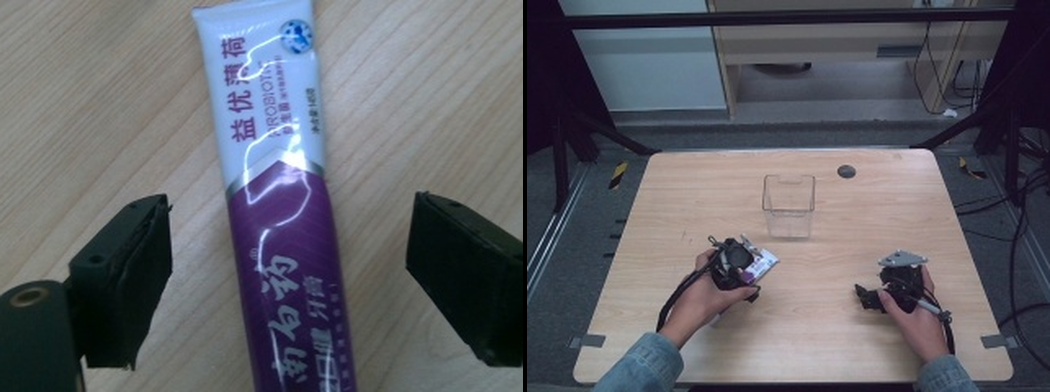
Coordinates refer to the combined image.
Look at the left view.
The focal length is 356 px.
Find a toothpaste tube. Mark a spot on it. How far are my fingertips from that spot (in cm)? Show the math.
Where the fingertips would meet: at (283, 219), depth ≈ 11.4 cm
Toothpaste tube: at (283, 221), depth ≈ 11.1 cm
Ahead = object depth - fingertip depth = 11.1 - 11.4 = -0.3 cm
Right of the fingertips ≈ 0.0 cm
Down from the fingertips ≈ 0.0 cm
Straight-line distance = √(ahead² + right² + down²) = √((-0.3)² + 0.0² + 0.0²) = 0.3 cm
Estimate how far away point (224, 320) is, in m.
0.131
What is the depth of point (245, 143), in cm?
11.6
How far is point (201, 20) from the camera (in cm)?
12.9
